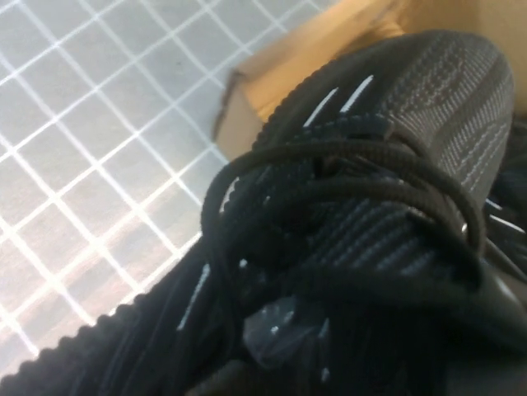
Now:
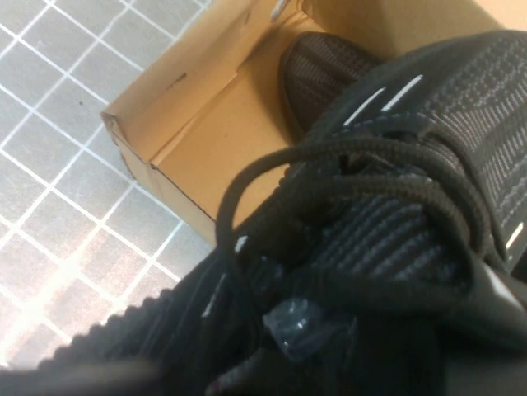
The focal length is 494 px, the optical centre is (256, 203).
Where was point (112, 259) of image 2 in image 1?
[180, 212]
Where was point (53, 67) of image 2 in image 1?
[159, 25]
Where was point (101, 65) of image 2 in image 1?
[203, 33]
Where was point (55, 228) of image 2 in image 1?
[134, 173]
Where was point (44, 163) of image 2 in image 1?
[135, 111]
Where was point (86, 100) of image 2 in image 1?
[184, 61]
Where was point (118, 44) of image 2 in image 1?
[223, 17]
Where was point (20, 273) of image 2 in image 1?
[95, 207]
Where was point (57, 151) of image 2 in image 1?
[149, 102]
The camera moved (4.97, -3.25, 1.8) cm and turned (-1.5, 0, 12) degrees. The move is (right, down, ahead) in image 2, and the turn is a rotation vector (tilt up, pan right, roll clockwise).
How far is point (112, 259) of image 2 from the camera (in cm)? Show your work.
Same point in image 1: (180, 212)
Lens distortion: small
Without the rotation = (180, 212) rotated by (1.5, 0, -12) degrees = (182, 215)
Disparity in x = 182 − 112 = 70 px
Pixels from centre = 182 − 256 = -74 px
Depth = (focal length × move right − pixels from centre × move ahead) / disparity = (494 × 4.97 − (-74) × 1.8) / 70 = (2455.18 − (-133.2)) / 70 = 2588.38 / 70 = 37.0 cm
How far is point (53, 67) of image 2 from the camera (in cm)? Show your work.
Same point in image 1: (159, 25)
Lens distortion: small
Without the rotation = (159, 25) rotated by (1.5, 0, -12) degrees = (122, 35)
Disparity in x = 122 − 53 = 69 px
Pixels from centre = 122 − 256 = -134 px
Depth = (focal length × move right − pixels from centre × move ahead) / disparity = (494 × 4.97 − (-134) × 1.8) / 69 = (2455.18 − (-241.2)) / 69 = 2696.38 / 69 = 39.1 cm
